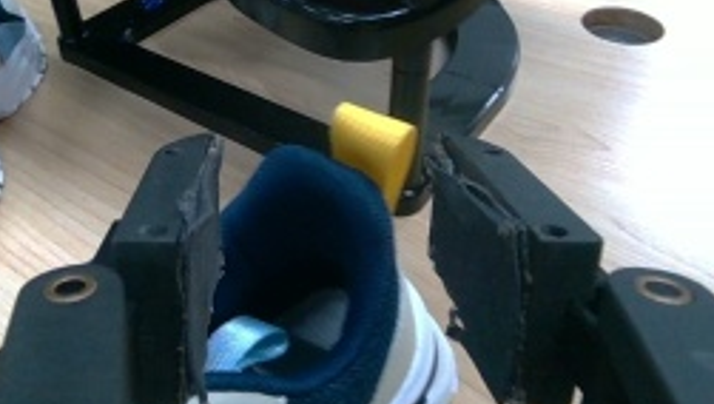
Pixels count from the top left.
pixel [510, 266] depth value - 8 cm
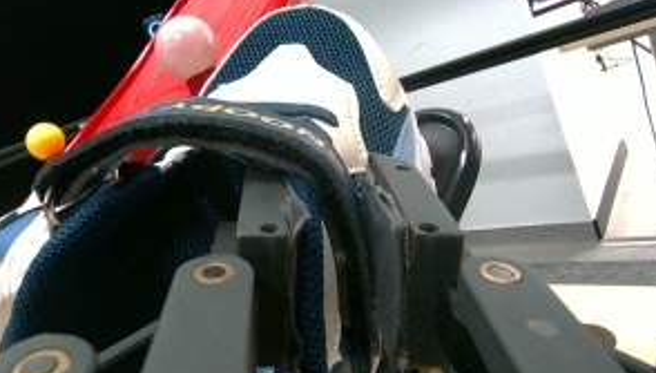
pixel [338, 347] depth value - 10 cm
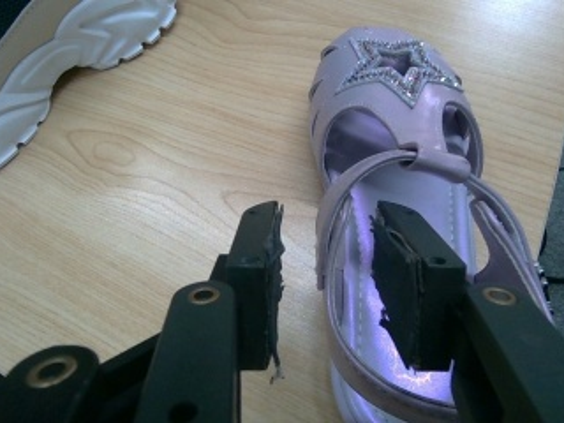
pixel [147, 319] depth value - 16 cm
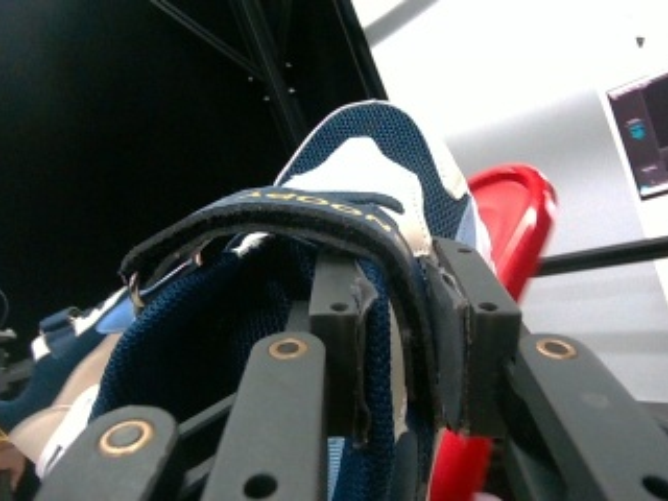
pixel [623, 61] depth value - 132 cm
